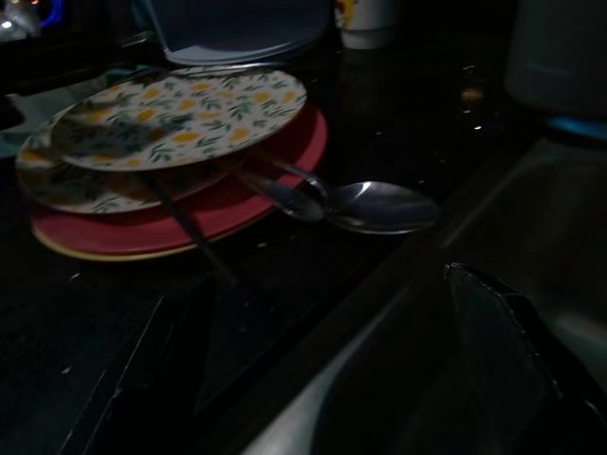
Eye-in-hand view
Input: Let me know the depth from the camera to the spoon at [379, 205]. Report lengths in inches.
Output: 8.5 in
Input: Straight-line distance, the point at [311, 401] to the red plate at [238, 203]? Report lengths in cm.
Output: 12.0 cm
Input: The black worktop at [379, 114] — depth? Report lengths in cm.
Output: 34.1 cm
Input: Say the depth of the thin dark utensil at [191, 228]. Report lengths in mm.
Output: 209 mm
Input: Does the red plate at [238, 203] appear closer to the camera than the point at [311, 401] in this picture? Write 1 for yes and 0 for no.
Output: 0
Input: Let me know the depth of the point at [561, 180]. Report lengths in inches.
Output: 11.6 in
